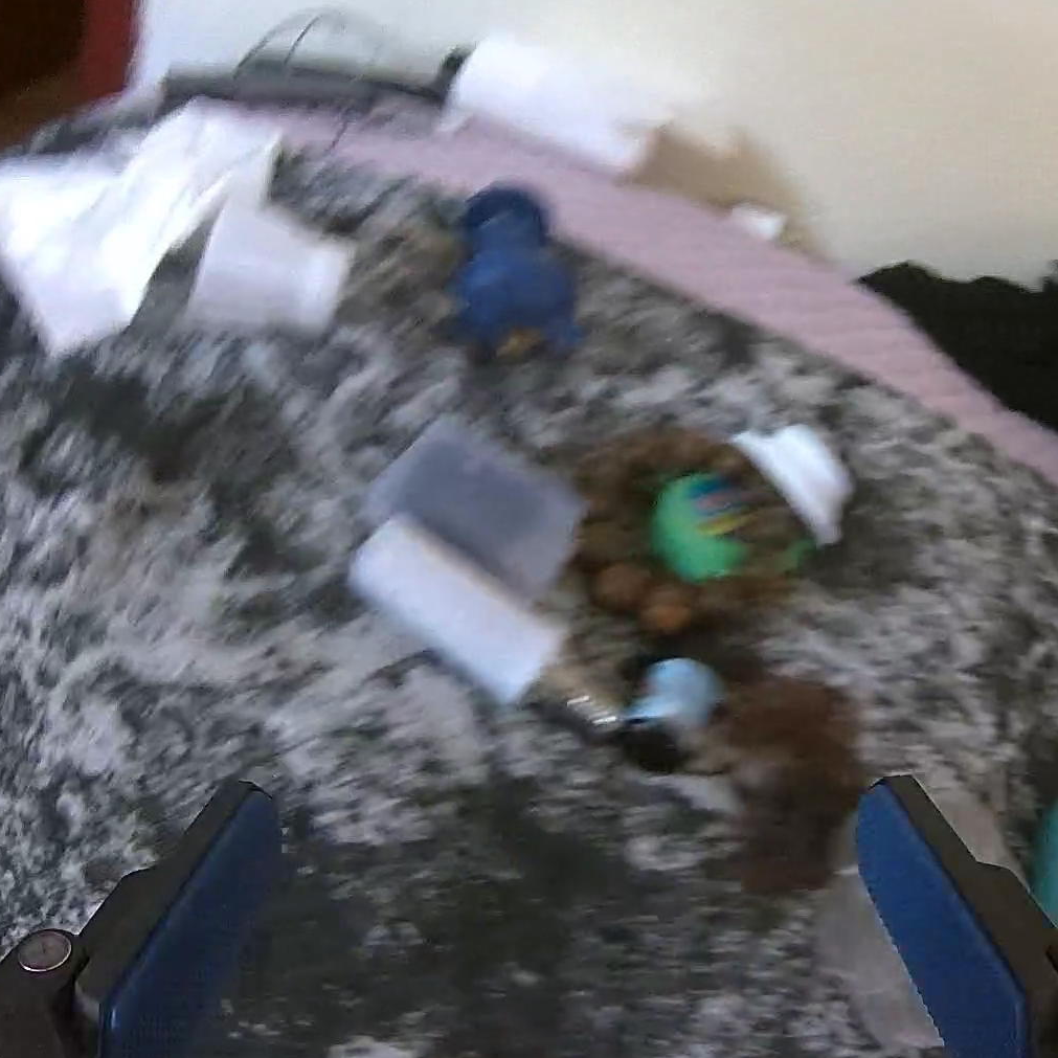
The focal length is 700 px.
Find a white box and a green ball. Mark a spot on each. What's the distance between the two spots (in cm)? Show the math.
White box: at (453, 610), depth ≈ 23.0 cm
Green ball: at (715, 527), depth ≈ 28.4 cm
Offset across the image ≈ 10.3 cm
Depth offset = 28.4 − 23.0 = 5.4 cm
Total distance = √(offset across the image² + depth offset²) = √(10.3² + 5.4²) = 11.6 cm
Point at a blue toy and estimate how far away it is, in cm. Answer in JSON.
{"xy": [511, 276], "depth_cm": 31.8}
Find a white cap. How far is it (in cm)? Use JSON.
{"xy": [797, 474], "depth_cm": 29.8}
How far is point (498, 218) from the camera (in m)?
0.346
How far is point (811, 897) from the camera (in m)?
0.230
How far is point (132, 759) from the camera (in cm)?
17.8
